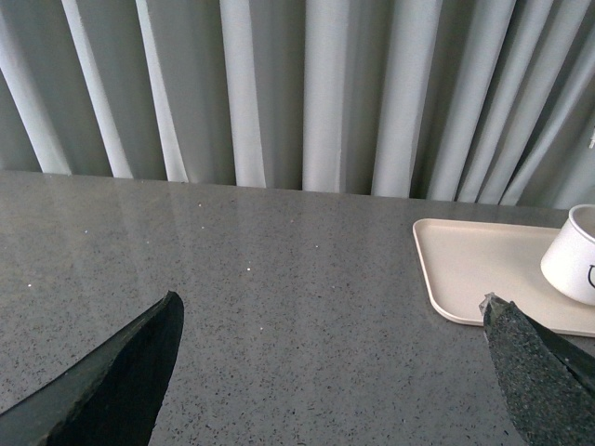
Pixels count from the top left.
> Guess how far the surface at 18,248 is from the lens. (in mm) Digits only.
532
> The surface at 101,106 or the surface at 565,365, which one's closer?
surface at 565,365
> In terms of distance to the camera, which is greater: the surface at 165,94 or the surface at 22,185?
surface at 22,185
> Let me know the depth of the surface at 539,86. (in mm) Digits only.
542
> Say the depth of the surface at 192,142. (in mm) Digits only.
680
